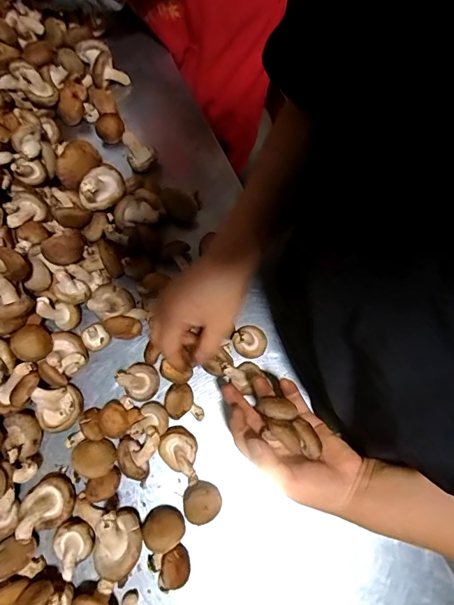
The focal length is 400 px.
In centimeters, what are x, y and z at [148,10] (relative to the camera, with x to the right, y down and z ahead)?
(-11.0, -41.0, 56.1)

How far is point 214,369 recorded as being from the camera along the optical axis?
45.1 cm

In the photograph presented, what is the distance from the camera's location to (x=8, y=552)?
0.390 m

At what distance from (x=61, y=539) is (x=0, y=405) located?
5.93 inches

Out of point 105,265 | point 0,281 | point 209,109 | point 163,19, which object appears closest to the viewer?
point 0,281

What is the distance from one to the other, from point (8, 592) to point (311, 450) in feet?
1.047

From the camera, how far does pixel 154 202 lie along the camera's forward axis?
19.53 inches

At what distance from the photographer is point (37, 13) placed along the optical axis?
58.8 cm

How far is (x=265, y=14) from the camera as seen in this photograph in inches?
22.96

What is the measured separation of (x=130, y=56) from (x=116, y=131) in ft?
0.462

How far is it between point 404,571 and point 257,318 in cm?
30.6

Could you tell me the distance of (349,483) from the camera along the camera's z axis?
34.5cm

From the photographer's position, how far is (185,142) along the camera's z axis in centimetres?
59.7

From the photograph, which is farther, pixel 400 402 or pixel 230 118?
pixel 230 118

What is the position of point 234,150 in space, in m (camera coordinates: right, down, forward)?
(0.014, -0.297, 0.782)

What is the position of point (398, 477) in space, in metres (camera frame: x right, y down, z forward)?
(0.144, 0.147, 0.336)

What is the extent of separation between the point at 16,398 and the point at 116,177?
260 mm

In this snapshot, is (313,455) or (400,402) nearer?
(400,402)

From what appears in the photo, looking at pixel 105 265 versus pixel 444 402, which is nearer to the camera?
pixel 444 402

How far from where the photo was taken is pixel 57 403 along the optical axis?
439mm

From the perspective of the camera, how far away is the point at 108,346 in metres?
0.475

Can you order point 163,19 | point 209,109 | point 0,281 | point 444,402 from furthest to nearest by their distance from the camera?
1. point 209,109
2. point 163,19
3. point 0,281
4. point 444,402

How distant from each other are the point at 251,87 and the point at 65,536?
2.269 feet
